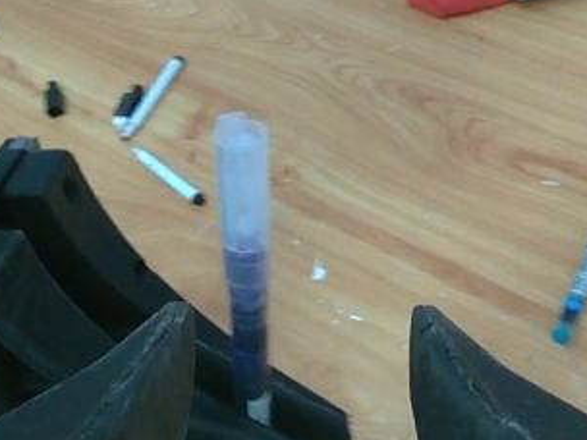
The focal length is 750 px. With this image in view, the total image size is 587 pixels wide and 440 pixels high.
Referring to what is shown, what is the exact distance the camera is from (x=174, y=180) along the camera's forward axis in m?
0.55

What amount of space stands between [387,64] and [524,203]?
0.515ft

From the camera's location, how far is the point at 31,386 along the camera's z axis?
18.1 cm

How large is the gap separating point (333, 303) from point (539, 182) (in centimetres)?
15.4

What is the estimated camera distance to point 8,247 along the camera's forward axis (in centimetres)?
17.0

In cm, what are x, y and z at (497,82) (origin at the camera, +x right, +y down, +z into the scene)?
(14.4, -9.8, 52.8)

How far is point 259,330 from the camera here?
193mm

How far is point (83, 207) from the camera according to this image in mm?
197

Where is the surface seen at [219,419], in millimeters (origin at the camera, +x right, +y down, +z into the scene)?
(-20, 53, 199)

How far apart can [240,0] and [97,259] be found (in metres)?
0.48

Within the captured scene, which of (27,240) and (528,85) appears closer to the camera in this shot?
(27,240)

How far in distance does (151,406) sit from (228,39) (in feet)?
1.78

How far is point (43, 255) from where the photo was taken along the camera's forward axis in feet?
0.63

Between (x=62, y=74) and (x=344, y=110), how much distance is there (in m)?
0.26

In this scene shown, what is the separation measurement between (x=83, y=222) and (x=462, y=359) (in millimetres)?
117

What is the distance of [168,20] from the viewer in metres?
0.65

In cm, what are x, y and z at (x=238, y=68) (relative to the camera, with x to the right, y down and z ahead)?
(-4.4, -12.1, 60.0)

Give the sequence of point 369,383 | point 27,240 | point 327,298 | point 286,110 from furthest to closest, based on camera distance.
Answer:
point 286,110, point 327,298, point 369,383, point 27,240

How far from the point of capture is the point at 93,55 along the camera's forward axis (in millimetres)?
653

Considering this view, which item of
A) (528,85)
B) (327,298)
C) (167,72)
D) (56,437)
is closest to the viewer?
(56,437)

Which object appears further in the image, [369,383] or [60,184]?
[369,383]

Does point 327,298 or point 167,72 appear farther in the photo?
point 167,72

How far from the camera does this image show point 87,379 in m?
0.10
